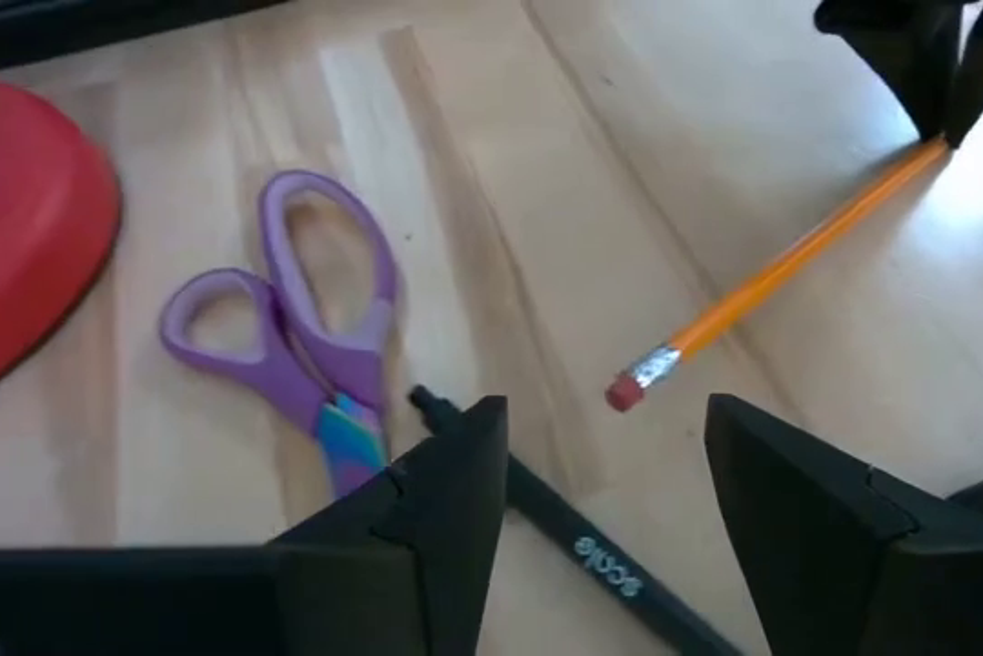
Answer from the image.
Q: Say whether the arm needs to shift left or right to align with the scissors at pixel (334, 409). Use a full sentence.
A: Horizontally, the scissors are offset from the gripper to the left.
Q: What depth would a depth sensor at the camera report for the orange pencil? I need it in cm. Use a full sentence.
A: In camera coordinates, the orange pencil has a depth of 18.2 cm.
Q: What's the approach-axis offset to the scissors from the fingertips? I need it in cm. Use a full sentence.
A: Looking down the gripper's axis, the fingertips are behind the scissors by 5.2 cm.
